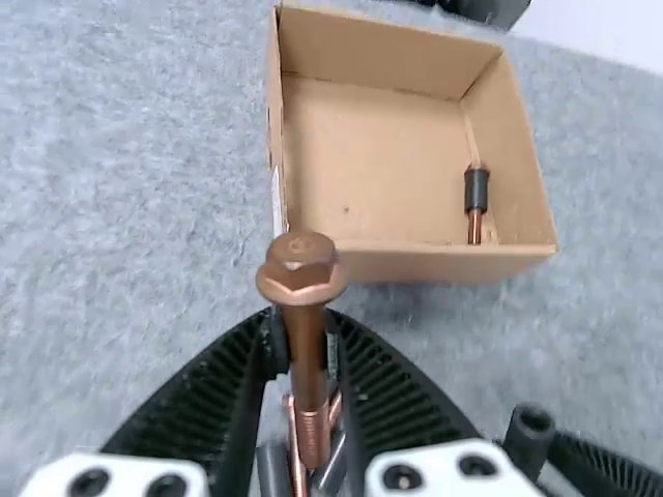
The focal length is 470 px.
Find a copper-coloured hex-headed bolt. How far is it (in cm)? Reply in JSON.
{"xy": [300, 276], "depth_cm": 11.1}
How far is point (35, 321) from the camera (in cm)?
28.2
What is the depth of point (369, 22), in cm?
35.4
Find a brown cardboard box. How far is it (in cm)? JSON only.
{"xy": [383, 109], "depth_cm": 41.5}
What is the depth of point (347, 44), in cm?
37.2
